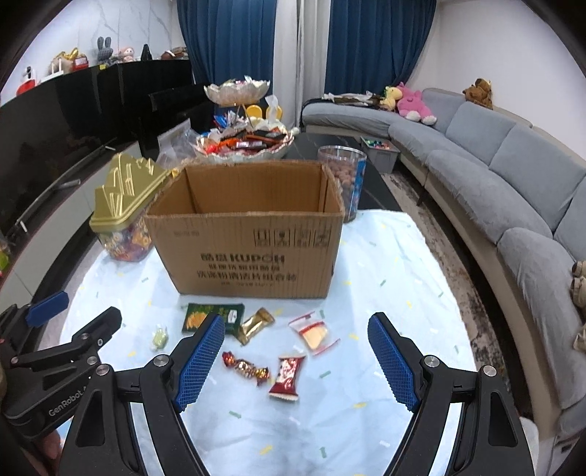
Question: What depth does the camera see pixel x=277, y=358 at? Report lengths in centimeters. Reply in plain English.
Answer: Pixel x=277, y=358 is at a depth of 26 cm.

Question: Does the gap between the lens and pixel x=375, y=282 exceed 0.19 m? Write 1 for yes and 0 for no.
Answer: 1

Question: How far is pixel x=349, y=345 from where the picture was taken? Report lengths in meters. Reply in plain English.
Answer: From where the picture was taken, pixel x=349, y=345 is about 0.27 m away.

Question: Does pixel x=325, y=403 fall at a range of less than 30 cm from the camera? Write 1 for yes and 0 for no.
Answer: 1

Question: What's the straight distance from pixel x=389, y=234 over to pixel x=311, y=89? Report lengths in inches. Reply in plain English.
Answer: The real-world distance between pixel x=389, y=234 and pixel x=311, y=89 is approximately 96 in.

